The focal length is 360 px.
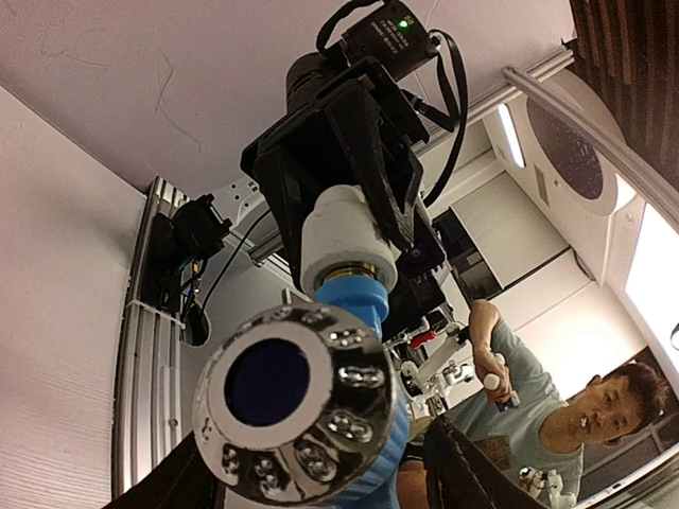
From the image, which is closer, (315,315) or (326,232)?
(315,315)

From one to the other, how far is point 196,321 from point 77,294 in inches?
8.39

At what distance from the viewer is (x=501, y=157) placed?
5154 mm

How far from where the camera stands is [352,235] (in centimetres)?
13.0

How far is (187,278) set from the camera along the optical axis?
0.600 m

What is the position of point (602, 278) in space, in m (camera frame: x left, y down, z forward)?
(-3.397, 0.381, 3.635)

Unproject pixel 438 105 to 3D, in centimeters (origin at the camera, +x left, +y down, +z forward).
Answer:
(-22.1, -29.1, 67.8)

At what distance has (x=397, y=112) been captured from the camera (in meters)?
0.185

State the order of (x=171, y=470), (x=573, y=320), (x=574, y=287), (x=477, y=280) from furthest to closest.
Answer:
(x=477, y=280)
(x=574, y=287)
(x=573, y=320)
(x=171, y=470)

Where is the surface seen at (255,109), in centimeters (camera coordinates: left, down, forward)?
(13.7, -25.1, 61.5)

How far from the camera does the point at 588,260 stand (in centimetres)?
384.6

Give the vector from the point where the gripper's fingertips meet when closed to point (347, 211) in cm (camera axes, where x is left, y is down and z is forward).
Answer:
(-0.6, -6.6, 4.6)

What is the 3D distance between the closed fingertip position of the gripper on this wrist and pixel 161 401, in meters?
0.429

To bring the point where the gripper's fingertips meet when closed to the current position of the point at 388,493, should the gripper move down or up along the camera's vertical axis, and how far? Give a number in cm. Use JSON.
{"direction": "down", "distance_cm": 1.7}

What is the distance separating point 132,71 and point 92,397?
0.504m

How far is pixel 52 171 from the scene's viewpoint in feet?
1.481

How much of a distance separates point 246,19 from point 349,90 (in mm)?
463

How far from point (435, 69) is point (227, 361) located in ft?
2.279

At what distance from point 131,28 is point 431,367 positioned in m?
1.105

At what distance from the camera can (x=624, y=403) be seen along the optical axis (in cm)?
64.2

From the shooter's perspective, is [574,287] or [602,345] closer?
[602,345]

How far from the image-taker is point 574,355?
351.8cm

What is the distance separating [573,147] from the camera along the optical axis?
8.318ft

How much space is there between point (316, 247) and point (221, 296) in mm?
589

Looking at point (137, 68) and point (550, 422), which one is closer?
point (137, 68)

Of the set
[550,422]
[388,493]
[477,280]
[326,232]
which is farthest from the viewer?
[477,280]

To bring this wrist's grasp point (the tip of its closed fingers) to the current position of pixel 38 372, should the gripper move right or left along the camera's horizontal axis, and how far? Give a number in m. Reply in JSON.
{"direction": "left", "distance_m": 0.331}
